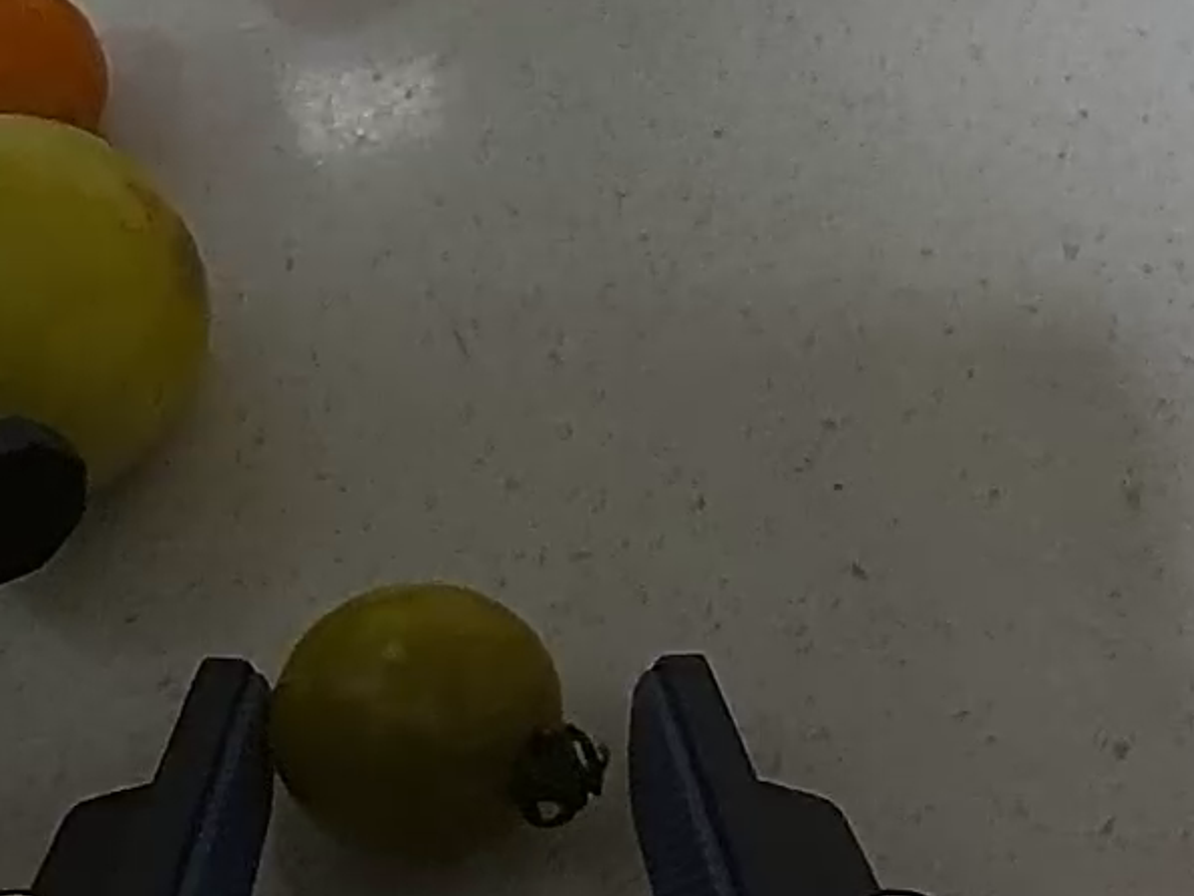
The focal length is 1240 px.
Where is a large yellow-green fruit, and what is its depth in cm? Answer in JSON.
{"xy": [3, 268], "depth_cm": 12.9}
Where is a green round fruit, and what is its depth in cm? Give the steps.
Location: (415, 730)
Endpoints: (296, 798), (551, 660)
Apparent span = √((551 − 296)² + (798 − 660)²) = 290 px
Actual span ≈ 2.8 cm
Distance = focal length × actual span ÷ apparent span = 1240 × 2.8 ÷ 290 = 12.0 cm
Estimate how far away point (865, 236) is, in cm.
16.0
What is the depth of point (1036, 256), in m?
0.15
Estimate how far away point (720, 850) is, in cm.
8.7
